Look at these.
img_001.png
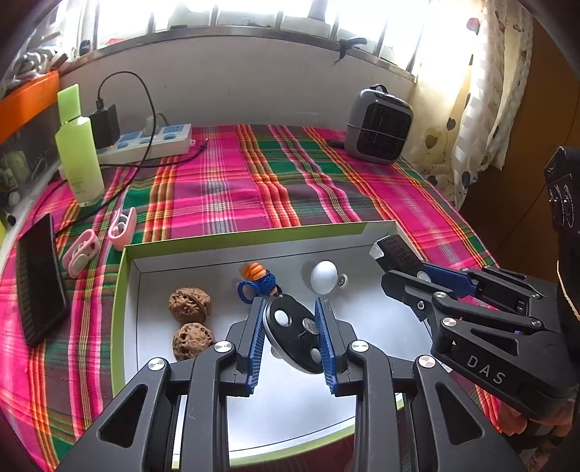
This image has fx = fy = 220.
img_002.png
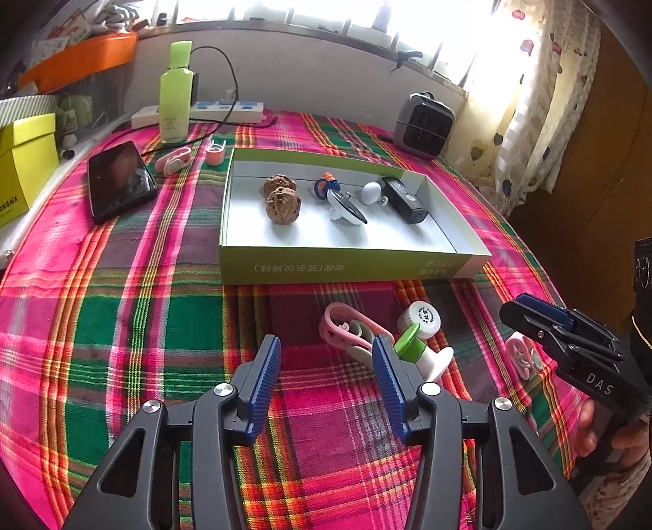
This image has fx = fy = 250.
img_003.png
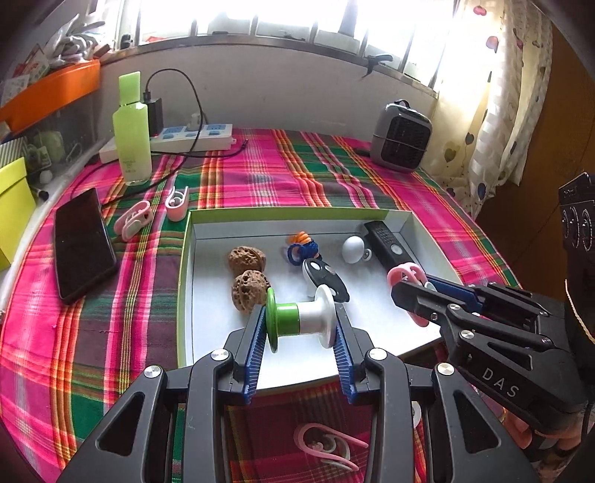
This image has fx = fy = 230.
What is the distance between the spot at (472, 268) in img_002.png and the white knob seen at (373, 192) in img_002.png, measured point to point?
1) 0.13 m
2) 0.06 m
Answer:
1)
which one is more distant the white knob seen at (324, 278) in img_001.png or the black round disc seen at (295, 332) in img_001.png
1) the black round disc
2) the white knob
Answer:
2)
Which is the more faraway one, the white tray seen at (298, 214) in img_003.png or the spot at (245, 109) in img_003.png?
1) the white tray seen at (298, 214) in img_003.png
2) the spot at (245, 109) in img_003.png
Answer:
2)
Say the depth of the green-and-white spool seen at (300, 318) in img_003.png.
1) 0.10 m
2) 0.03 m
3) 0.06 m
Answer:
1)
